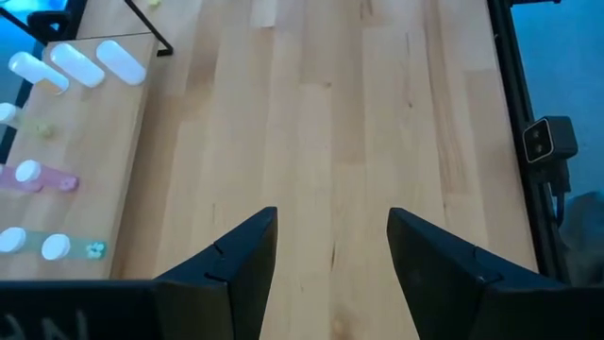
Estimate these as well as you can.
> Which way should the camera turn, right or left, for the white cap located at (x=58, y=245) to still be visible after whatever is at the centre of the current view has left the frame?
left
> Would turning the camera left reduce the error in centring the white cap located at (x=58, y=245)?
yes
